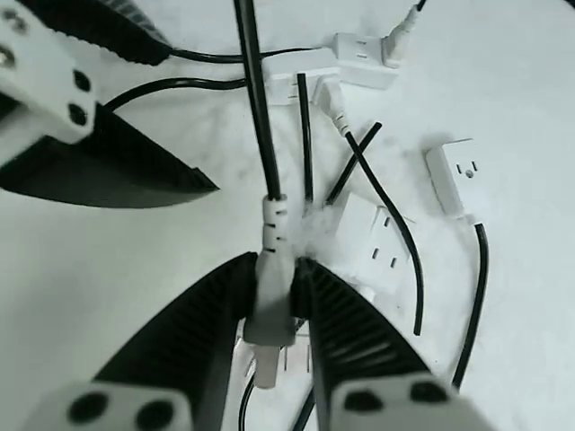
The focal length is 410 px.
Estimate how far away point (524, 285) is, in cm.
27.1
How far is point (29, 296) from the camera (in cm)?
21.4
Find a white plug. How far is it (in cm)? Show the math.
Position in the image: (455, 166)
Edge pixels: (448, 143), (474, 223)
Size in the image = √((474 - 448)² + (223 - 143)²) = 84 px
Physical size ≈ 5.5 cm
Depth = focal length × physical size / size in the image = 410 × 5.5 / 84 = 26.8 cm
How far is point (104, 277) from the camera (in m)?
0.224
